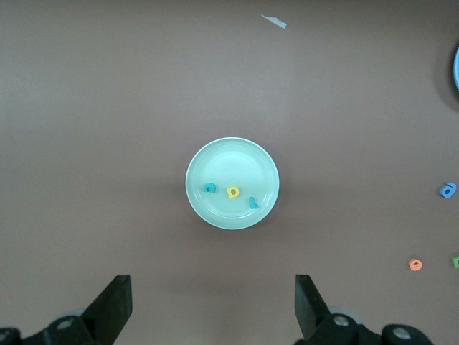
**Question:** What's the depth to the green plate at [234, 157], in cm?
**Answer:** 59.7 centimetres from the camera.

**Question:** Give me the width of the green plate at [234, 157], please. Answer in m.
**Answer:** 0.198 metres

